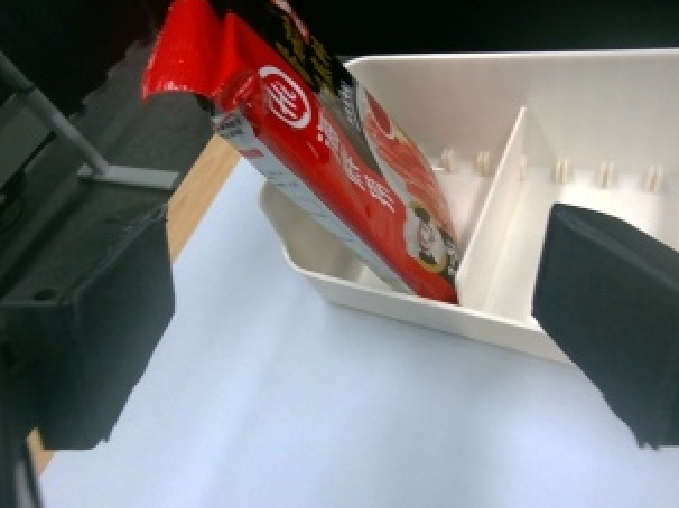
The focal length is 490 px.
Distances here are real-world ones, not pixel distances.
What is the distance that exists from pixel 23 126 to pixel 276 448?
166.7 centimetres

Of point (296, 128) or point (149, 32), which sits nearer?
point (296, 128)

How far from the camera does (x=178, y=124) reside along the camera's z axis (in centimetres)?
190.1

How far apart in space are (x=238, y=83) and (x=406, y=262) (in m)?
0.118

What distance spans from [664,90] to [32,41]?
2.419 metres

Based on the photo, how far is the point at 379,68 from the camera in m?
0.312

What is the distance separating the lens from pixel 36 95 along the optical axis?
152.3 centimetres

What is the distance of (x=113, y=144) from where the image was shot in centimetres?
196.6

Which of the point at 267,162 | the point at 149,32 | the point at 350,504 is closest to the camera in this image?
the point at 267,162

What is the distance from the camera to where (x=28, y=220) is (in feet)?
5.949

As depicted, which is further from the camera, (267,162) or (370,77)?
(370,77)

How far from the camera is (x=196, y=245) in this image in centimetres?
41.1

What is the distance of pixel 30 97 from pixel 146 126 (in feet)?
1.644

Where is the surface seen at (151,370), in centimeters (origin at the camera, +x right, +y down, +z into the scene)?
(-13.6, 8.4, 34.6)

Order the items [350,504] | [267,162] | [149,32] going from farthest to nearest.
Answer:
[149,32], [350,504], [267,162]

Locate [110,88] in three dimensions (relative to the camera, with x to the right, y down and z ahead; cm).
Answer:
(-110.4, -80.1, 230.7)

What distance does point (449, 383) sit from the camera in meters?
0.276

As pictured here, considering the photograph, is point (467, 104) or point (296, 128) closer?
point (296, 128)

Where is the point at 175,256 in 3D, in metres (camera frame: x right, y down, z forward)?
(-0.143, 0.002, 0.420)

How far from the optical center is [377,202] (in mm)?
224

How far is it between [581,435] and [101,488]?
0.933 feet

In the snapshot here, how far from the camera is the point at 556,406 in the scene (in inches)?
10.01

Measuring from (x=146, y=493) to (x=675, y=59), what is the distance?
0.374 meters
